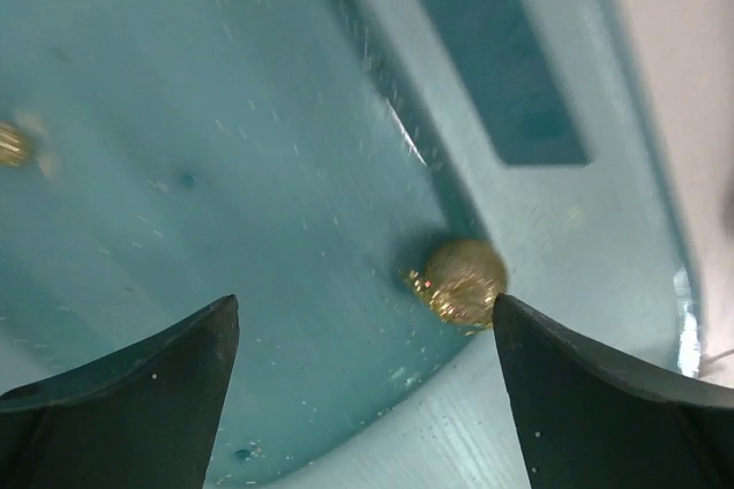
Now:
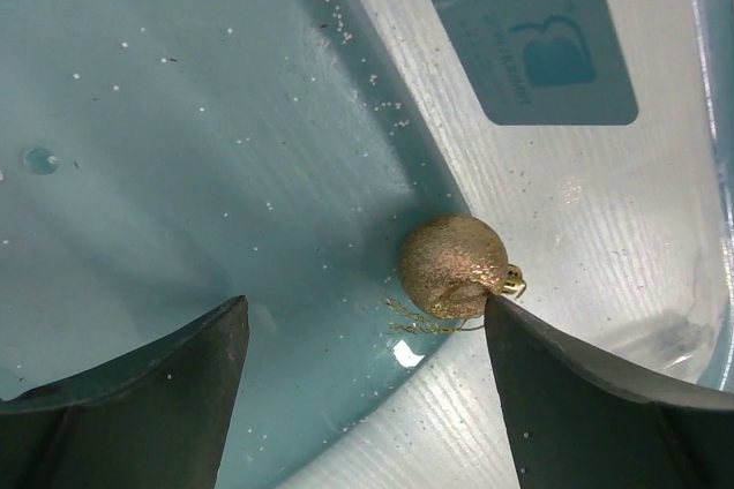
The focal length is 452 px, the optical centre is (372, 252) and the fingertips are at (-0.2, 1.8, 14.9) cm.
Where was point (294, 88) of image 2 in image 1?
[360, 136]
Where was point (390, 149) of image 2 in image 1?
[428, 184]
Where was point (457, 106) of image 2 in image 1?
[480, 154]
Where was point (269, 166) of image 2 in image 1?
[338, 192]
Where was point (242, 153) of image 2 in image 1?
[320, 182]
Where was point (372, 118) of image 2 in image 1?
[415, 160]
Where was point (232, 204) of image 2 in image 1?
[309, 219]
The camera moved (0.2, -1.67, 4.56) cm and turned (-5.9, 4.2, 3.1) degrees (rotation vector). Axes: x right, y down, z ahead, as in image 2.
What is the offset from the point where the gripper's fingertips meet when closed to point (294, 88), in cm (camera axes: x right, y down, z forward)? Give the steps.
Match in image 1: (360, 136)
Lens distortion: small
With the camera's turn undone = (360, 136) rotated by (5.9, -4.2, -3.1) degrees = (318, 86)
Shift in x = 318 - 294 = 24 px
Pixels from centre = 318 - 372 = -54 px
Depth = (focal length × move right - pixels from centre × move ahead) / shift = (452 × 0.2 - (-54) × 4.56) / 24 = (90.4 - (-246.24)) / 24 = 336.64 / 24 = 14.0 cm
Right of the camera = (x - centre x) × depth / focal length = (294 - 372) × 14.0 / 452 = -2.4 cm
Down from the camera = (y - centre y) × depth / focal length = (88 - 252) × 14.0 / 452 = -5.1 cm
From the fingertips = (right, down, depth) - fingertips = (-2.4, -5.1, 14.0) - (-0.2, 1.8, 14.9) = (-2.2, -6.9, -0.9) cm
Is that point where the fingertips would close? no
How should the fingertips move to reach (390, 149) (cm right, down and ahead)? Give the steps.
Match in image 1: (428, 184)
Lens distortion: small
With the camera's turn undone = (428, 184) rotated by (5.9, -4.2, -3.1) degrees = (390, 134)
Shift in y = 134 - 149 = -15 px
Pixels from centre = 134 - 252 = -118 px
Depth = (focal length × move down - pixels from centre × move ahead) / shift = (452 × (-1.67) - (-118) × 4.56) / (-15) = (-754.84 - (-538.08)) / (-15) = -216.76 / (-15) = 14.5 cm
Right of the camera = (x - centre x) × depth / focal length = (390 - 372) × 14.5 / 452 = 0.6 cm
Down from the camera = (y - centre y) × depth / focal length = (149 - 252) × 14.5 / 452 = -3.3 cm
From the fingertips = (right, down, depth) - fingertips = (0.6, -3.3, 14.5) - (-0.2, 1.8, 14.9) = (0.8, -5.1, -0.4) cm
Is that point where the fingertips would close? no
